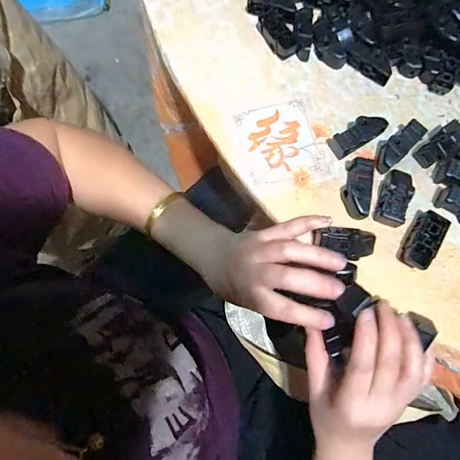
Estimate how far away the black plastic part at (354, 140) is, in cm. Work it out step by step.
Edge pixels: (332, 152), (384, 118)
True size ~ 5.5 cm
Size in the image = sqrt((384 - 332)**2 + (152 - 118)**2) = 62 px
Focal length ~ 360 px
Distance = focal length * true size / size in the image = 360 * 5.5 / 62 = 31.9 cm
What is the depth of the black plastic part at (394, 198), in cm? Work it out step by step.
Edge pixels: (403, 171), (385, 225)
True size ~ 4.8 cm
Size in the image = sqrt((403 - 385)**2 + (225 - 171)**2) = 57 px
Distance = focal length * true size / size in the image = 360 * 4.8 / 57 = 30.3 cm
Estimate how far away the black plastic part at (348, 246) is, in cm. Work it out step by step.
Edge pixels: (313, 234), (374, 250)
True size ~ 5.0 cm
Size in the image = sqrt((374 - 313)**2 + (250 - 234)**2) = 63 px
Distance = focal length * true size / size in the image = 360 * 5.0 / 63 = 28.6 cm
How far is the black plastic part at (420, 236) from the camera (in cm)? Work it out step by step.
Edge pixels: (436, 212), (409, 267)
True size ~ 5.2 cm
Size in the image = sqrt((436 - 409)**2 + (267 - 212)**2) = 61 px
Distance = focal length * true size / size in the image = 360 * 5.2 / 61 = 30.7 cm
